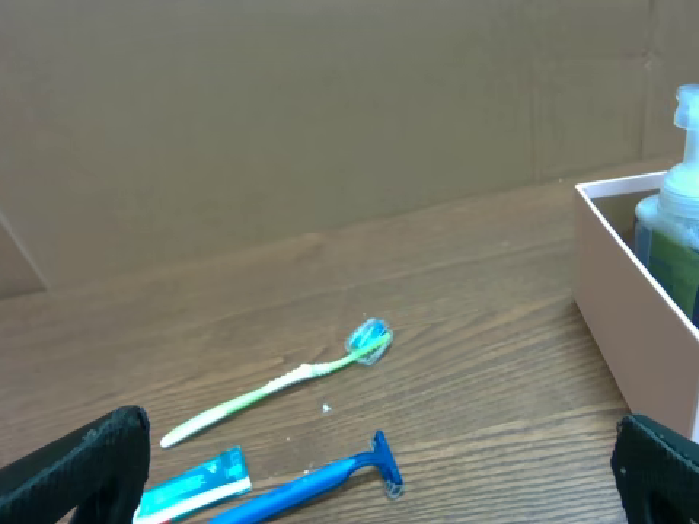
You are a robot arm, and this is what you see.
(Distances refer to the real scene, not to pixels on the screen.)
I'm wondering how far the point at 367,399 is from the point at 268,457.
7.7cm
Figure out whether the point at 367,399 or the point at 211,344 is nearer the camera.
the point at 367,399
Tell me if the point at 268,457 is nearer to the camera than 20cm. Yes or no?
no
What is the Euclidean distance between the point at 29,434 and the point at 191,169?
31.9cm
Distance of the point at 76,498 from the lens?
7.7cm
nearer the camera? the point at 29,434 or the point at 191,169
the point at 29,434
